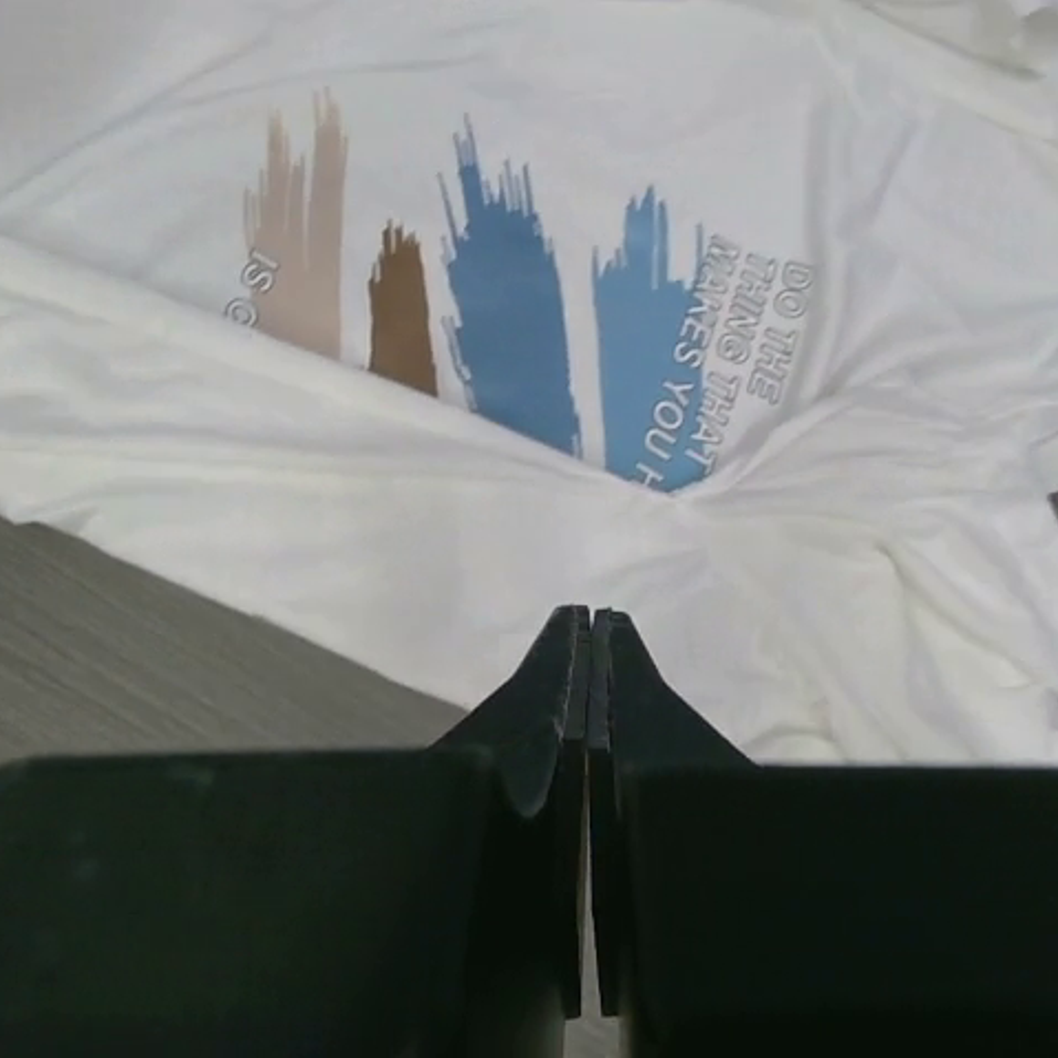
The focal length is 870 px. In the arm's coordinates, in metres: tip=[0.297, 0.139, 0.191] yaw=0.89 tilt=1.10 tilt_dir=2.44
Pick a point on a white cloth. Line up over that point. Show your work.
White cloth: at (917, 235)
Going straight down, the gripper lands at: (582, 682)
Error right in the image ≈ 0.139 m
Error up in the image ≈ 0.186 m
Image right, in the arm's axes = (cos(yaw), sin(yaw)) = (cos(0.89), sin(0.89)) = (0.629, 0.777)
Image up, in the arm's axes = (-sin(yaw), cos(yaw)) = (-0.777, 0.629)
Move = error right * image right + error up * image up = 0.139 * (0.629, 0.777) + 0.186 * (-0.777, 0.629) = (-0.057, 0.225) m
Goal = tip + move = (0.297, 0.139) + (-0.057, 0.225) = (0.240, 0.364) m
Length of the move = sqrt((-0.057)^2 + 0.225^2) = 0.232 m
Lined up before moving (within 0.02 m)? 0.232 >= 0.02, so no
